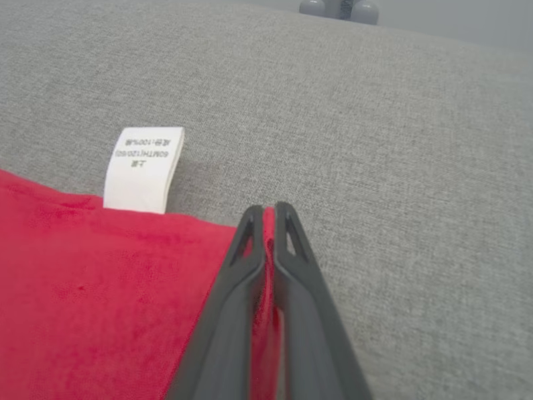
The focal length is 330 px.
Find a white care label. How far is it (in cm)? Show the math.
Pixel: (143, 169)
Edge pixels: (130, 210), (153, 126)
Size in pixels = sqrt((153 - 130)^2 + (210 - 126)^2) = 87 px
Physical size ≈ 3.3 cm
Depth = focal length * physical size / size in pixels = 330 * 3.3 / 87 = 12.5 cm
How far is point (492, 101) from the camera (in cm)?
16.7
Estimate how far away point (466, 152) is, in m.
0.145
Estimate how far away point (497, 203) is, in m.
0.128
